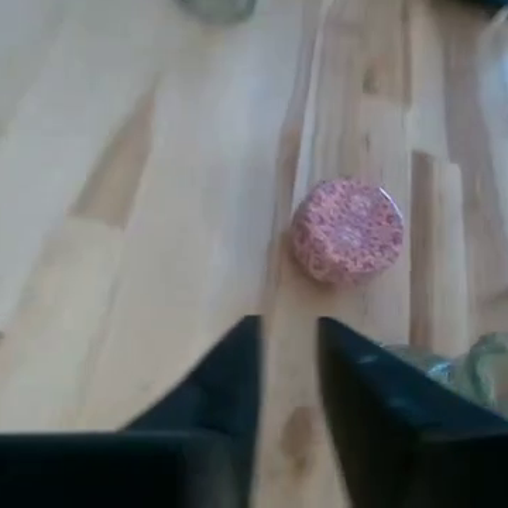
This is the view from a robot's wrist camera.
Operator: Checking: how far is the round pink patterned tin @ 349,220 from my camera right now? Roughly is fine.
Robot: 26 cm
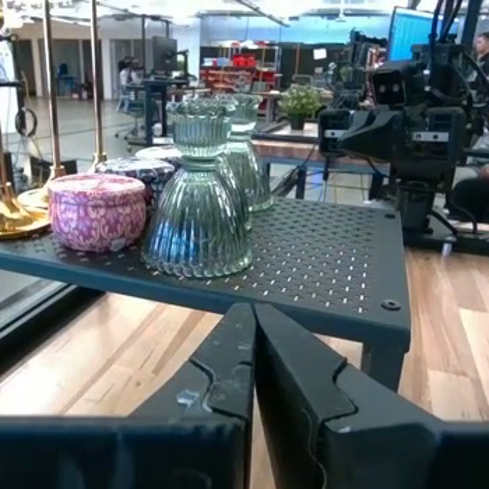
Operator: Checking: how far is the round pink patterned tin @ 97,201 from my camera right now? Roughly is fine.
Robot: 27 cm
